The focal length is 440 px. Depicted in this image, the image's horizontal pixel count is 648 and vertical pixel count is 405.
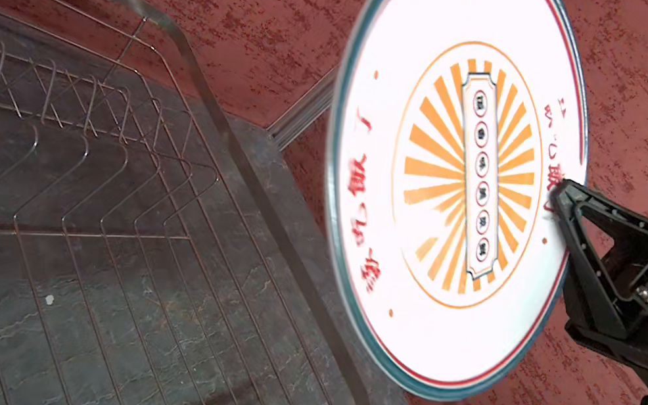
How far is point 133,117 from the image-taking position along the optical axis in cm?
52.5

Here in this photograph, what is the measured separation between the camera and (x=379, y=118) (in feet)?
0.484

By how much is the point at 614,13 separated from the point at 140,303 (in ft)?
2.327

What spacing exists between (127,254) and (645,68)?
69.0cm

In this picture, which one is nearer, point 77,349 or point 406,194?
point 406,194

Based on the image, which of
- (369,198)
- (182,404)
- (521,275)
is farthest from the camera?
(182,404)

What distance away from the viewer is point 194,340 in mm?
402

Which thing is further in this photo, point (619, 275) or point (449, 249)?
point (619, 275)

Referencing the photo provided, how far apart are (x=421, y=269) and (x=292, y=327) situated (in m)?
0.378

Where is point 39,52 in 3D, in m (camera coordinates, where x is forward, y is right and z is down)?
(0.471, -0.272, -0.134)

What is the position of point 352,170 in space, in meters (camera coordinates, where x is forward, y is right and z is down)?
(0.139, 0.010, -0.009)

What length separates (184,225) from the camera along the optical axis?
1.573ft

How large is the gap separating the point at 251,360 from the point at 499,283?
30.0cm

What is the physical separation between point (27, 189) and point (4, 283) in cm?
8.3

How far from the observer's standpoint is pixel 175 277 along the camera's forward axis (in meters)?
0.429

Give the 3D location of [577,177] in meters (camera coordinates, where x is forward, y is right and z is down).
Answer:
(0.235, 0.143, -0.013)

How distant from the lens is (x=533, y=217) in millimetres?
224

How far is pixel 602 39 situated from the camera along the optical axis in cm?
62.5

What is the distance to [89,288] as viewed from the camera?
35.4 cm

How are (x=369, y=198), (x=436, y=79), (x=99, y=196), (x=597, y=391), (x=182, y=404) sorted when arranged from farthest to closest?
(x=597, y=391), (x=99, y=196), (x=182, y=404), (x=436, y=79), (x=369, y=198)

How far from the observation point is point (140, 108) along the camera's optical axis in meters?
0.546

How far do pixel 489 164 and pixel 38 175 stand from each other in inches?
13.91

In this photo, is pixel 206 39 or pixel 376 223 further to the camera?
pixel 206 39
